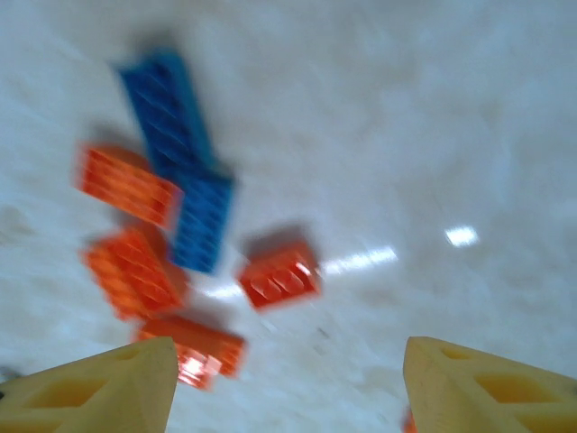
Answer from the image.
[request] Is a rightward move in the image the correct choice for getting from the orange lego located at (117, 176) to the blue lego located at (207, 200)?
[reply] yes
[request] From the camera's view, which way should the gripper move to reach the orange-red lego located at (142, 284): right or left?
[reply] left
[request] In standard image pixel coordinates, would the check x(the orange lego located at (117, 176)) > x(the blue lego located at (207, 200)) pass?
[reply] no
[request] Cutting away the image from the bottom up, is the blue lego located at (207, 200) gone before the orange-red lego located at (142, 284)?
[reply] no
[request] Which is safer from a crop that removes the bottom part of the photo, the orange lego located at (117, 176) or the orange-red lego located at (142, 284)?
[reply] the orange lego
